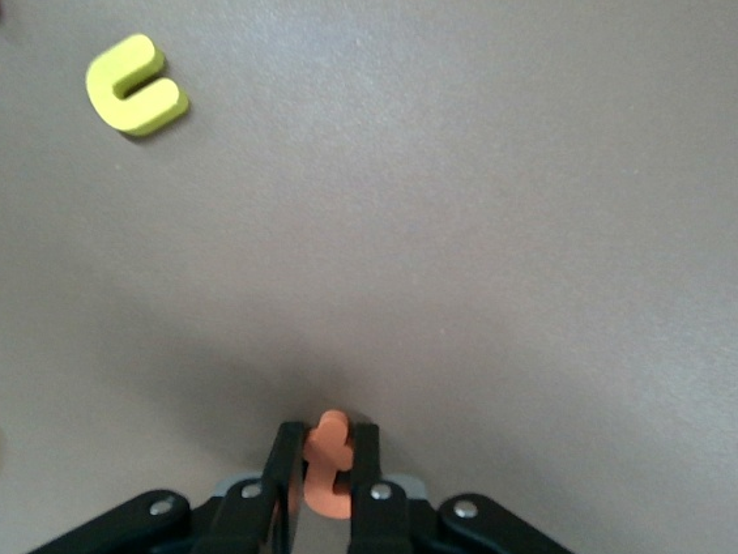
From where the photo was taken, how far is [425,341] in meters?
0.16

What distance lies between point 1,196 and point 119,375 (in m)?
0.07

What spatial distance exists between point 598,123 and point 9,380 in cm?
20.2

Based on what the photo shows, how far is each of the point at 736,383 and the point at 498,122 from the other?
0.11 meters

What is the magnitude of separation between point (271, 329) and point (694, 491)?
14.4 cm

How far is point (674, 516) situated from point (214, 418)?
0.15m

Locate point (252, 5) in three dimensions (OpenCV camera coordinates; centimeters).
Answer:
(-3.5, -8.2, 15.1)

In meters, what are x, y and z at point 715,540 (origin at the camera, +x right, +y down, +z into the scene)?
(0.111, 0.084, 0.162)

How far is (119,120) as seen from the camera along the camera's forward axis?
0.479 feet

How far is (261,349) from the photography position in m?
0.16

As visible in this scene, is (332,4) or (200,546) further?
(332,4)

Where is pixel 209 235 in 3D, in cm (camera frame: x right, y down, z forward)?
(-5.0, -1.3, 15.7)

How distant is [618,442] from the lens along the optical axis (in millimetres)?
160

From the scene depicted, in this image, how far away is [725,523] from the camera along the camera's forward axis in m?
0.16

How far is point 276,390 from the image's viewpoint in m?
0.16

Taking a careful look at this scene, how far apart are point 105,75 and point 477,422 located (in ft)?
0.50

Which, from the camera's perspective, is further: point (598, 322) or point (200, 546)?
point (598, 322)

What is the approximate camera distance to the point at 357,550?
0.297 ft

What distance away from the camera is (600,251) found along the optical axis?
0.15 m

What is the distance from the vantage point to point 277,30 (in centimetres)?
15.2
